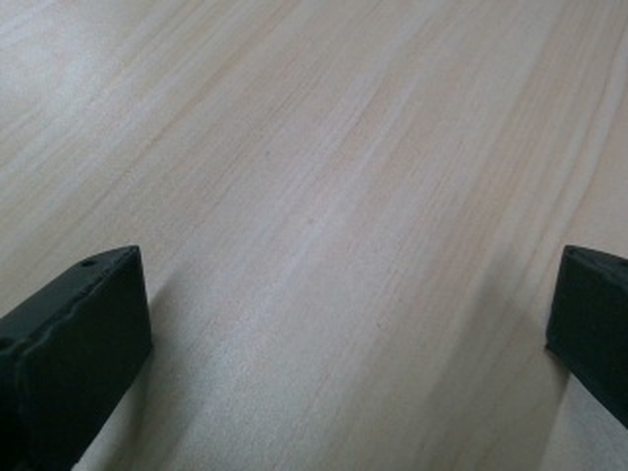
Estimate depth: pixel x=112, y=313. (in centimeters) Answer in JSON. Answer: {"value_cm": 7.2}
Taking 20 centimeters as the threshold, is pixel x=489, y=283 beyond it from the camera? Answer in JSON. Answer: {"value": false}
From where this photo was taken, how far away is pixel x=197, y=293 in centimeters? Answer in JSON. Answer: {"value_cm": 10.7}
Judging by depth only, is pixel x=524, y=328 nearer to the viewer than pixel x=577, y=75? Answer in JSON. Answer: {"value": true}
Looking at this photo, is pixel x=218, y=63 or pixel x=195, y=175 farther from where the picture was taken? Answer in JSON. Answer: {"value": "pixel x=218, y=63"}
How far are pixel x=112, y=313 and pixel x=195, y=175 from each other in centimeters? Answer in JSON. Answer: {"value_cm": 6.0}
